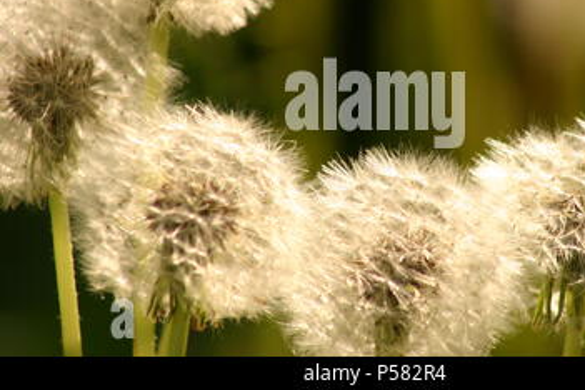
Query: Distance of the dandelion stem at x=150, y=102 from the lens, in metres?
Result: 0.318 metres
